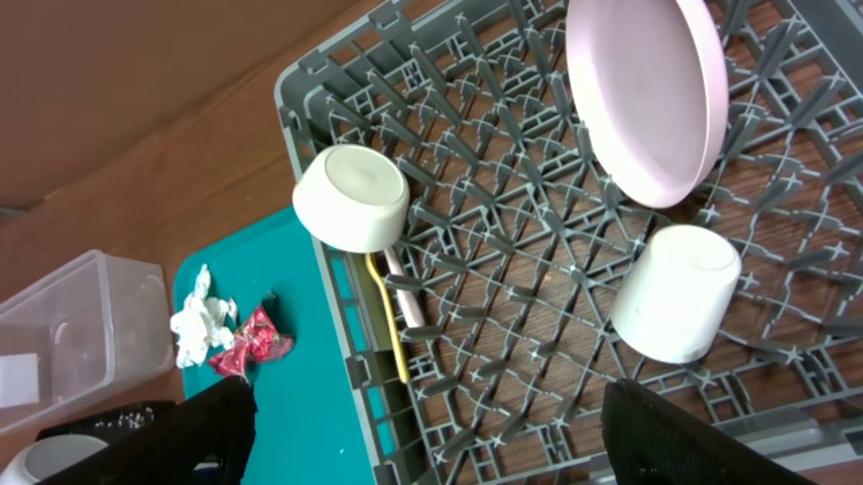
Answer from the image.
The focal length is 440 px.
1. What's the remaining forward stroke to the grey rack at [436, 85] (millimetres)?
449 millimetres
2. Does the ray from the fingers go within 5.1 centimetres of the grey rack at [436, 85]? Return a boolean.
true
